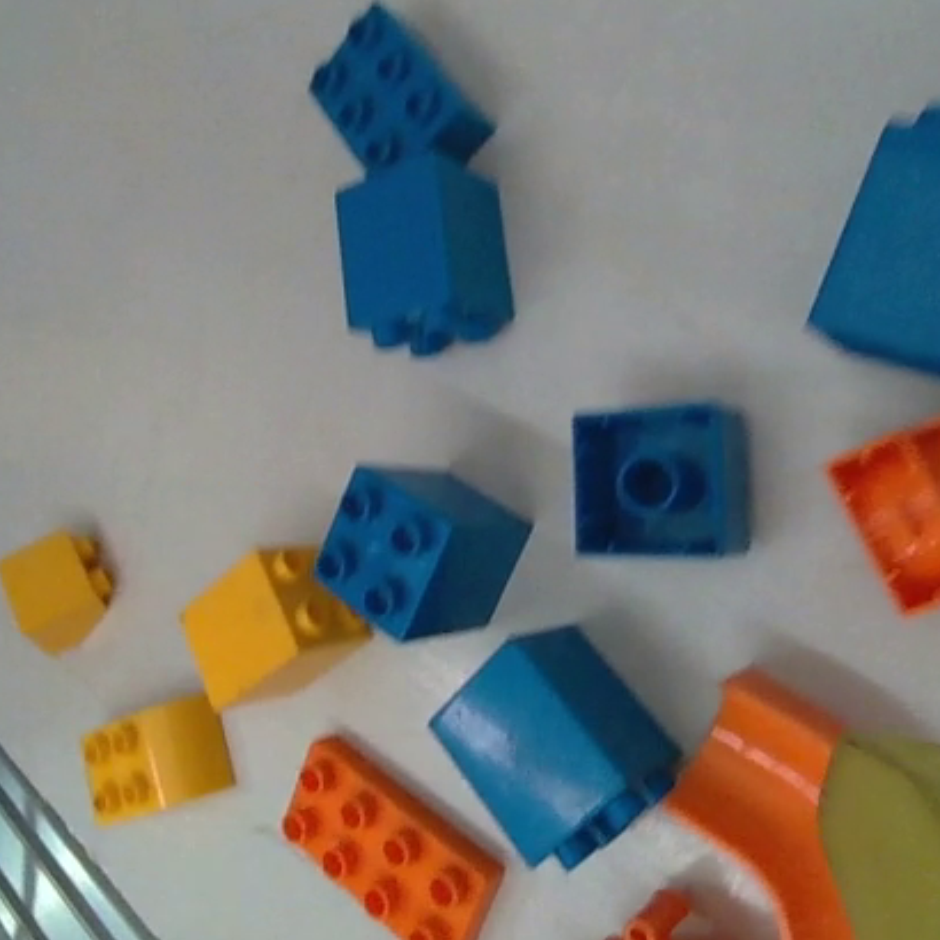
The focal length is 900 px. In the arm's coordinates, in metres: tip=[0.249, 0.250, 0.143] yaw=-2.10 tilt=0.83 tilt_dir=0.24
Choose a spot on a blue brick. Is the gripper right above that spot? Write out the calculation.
Blue brick: pixel (558, 746)
Where the gripper would land: (737, 649)
Offset right in the picture ≈ -0.028 m
Offset up in the picture ≈ -0.020 m
Picture right, in the arm's axes = (cos(yaw), sin(yaw)) = (cos(-2.10), sin(-2.10)) = (-0.505, -0.863)
Picture up, in the arm's axes = (-sin(yaw), cos(yaw)) = (0.863, -0.505)
Move = offset right × picture right + offset up × picture up = -0.028 × (-0.505, -0.863) + (-0.020) × (0.863, -0.505) = (-0.003, 0.034) m
Goal = tip + move = (0.249, 0.250) + (-0.003, 0.034) = (0.246, 0.284) m
Length of the move = √((-0.003)² + 0.034²) = 0.034 m
Lined up (within 0.02 m)? 0.034 ≥ 0.02, so no
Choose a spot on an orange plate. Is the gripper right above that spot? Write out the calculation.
Orange plate: pixel (393, 854)
Where the gripper would land: (737, 649)
Offset right in the picture ≈ -0.087 m
Offset up in the picture ≈ -0.060 m
Picture right, in the arm's axes = (cos(yaw), sin(yaw)) = (cos(-2.10), sin(-2.10)) = (-0.505, -0.863)
Picture up, in the arm's axes = (-sin(yaw), cos(yaw)) = (0.863, -0.505)
Move = offset right × picture right + offset up × picture up = -0.087 × (-0.505, -0.863) + (-0.060) × (0.863, -0.505) = (-0.008, 0.105) m
Goal = tip + move = (0.249, 0.250) + (-0.008, 0.105) = (0.241, 0.355) m
Length of the move = √((-0.008)² + 0.105²) = 0.105 m
Lined up (within 0.02 m)? 0.105 ≥ 0.02, so no
